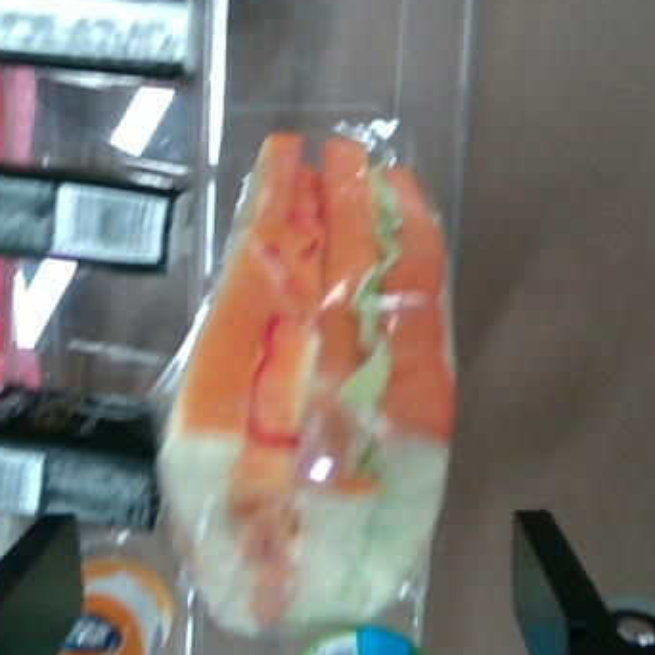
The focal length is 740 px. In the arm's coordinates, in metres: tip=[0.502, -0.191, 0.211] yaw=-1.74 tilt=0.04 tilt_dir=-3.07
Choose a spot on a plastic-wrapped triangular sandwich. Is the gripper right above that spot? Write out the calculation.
Plastic-wrapped triangular sandwich: pixel (311, 408)
Where the gripper would land: (303, 518)
Error right in the picture: about 0.004 m
Error up in the picture: about 0.034 m
Picture right, in the arm's axes = (cos(yaw), sin(yaw)) = (cos(-1.74), sin(-1.74)) = (-0.168, -0.986)
Picture up, in the arm's axes = (-sin(yaw), cos(yaw)) = (0.986, -0.168)
Move = error right * picture right + error up * picture up = 0.004 * (-0.168, -0.986) + 0.034 * (0.986, -0.168) = (0.033, -0.010) m
Target = tip + move = (0.502, -0.191) + (0.033, -0.010) = (0.535, -0.201) m
Distance to move = sqrt(0.033^2 + (-0.010)^2) = 0.034 m
Lined up (within 0.02 m)? 0.034 >= 0.02, so no
